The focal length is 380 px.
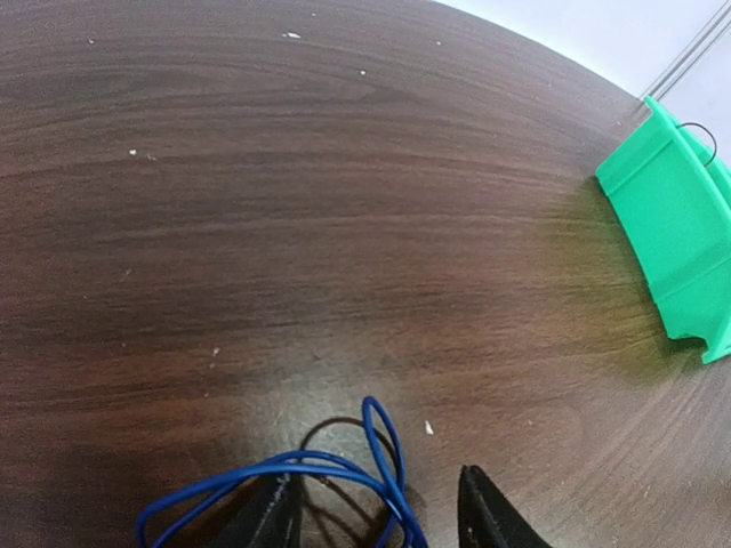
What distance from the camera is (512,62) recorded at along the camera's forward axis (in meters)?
0.334

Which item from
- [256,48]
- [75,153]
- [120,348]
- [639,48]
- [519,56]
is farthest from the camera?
[639,48]

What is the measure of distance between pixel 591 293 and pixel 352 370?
14.5cm

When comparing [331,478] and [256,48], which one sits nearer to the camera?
[331,478]

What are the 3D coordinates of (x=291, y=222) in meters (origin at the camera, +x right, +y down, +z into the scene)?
(-0.031, -0.023, 0.139)

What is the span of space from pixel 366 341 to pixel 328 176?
73 millimetres

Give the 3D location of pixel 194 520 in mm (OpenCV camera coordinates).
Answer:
(-48, 63, 82)

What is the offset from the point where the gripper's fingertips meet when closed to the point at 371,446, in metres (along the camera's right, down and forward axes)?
(-0.002, -0.004, 0.016)

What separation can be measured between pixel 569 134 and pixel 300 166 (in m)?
0.257

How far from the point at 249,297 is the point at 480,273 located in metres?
0.096

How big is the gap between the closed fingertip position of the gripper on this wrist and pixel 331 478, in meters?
0.016

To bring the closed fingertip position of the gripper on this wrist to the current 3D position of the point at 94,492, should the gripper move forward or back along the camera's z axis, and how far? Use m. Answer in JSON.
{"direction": "back", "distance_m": 0.019}

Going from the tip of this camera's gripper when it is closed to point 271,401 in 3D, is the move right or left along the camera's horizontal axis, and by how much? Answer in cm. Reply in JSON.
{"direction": "left", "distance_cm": 3.1}

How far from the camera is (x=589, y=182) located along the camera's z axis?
257 millimetres

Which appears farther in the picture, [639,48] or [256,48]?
[639,48]

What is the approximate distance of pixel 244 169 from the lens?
0.143 m

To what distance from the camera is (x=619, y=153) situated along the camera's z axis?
24.0 centimetres

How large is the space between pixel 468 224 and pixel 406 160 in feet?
0.144

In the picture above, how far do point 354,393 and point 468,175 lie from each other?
13.3 centimetres

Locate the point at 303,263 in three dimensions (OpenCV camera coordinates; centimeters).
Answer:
(-2.5, -0.8, 13.3)

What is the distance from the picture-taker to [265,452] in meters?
0.098

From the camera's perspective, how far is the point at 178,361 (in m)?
0.101

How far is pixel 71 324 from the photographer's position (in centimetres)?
9.2

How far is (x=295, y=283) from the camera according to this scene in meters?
0.128

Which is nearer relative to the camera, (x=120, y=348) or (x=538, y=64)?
(x=120, y=348)

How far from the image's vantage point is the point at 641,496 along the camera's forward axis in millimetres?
136

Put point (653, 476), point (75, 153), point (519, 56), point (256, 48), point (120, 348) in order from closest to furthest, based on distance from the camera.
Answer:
point (120, 348), point (75, 153), point (653, 476), point (256, 48), point (519, 56)
